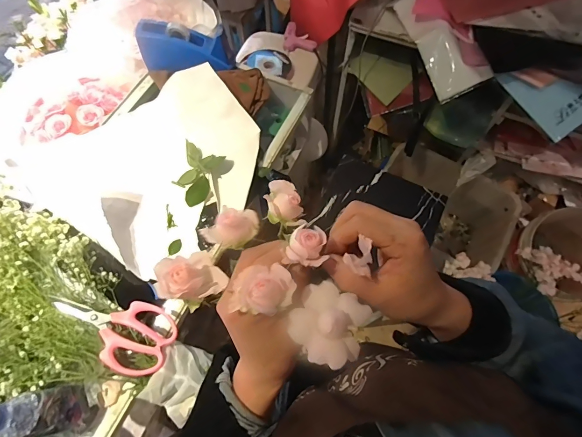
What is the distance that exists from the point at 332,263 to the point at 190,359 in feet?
1.384

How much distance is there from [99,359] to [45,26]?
50.60 inches

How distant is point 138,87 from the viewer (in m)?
0.836

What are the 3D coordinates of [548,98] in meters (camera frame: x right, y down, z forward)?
(0.696, -0.326, 0.911)

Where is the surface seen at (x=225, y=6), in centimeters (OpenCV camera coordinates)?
(-28.9, -93.9, 149.1)

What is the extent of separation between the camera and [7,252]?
1.886 feet

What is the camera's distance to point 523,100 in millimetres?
922

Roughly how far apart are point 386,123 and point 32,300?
4.573ft

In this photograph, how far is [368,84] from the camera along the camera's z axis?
3.704ft

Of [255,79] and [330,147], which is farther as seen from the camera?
[330,147]

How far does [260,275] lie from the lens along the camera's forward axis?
22.4cm

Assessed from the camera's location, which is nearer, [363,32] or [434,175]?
[363,32]

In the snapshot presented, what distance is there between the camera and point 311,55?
1.158m

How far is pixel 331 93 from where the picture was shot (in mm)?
1439

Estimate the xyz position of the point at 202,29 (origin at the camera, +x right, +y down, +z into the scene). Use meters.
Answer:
(-0.287, -0.613, 1.091)

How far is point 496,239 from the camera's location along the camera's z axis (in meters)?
1.446

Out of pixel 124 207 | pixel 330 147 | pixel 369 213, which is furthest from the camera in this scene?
pixel 330 147

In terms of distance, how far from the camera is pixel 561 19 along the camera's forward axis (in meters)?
0.916

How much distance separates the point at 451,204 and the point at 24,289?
60.21 inches

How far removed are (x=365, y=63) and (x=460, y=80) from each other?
0.313m

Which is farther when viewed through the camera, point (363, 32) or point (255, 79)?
point (363, 32)

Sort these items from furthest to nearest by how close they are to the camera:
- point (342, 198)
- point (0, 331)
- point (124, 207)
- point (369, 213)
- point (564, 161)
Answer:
point (564, 161), point (342, 198), point (124, 207), point (0, 331), point (369, 213)

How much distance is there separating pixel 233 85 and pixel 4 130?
2.227ft
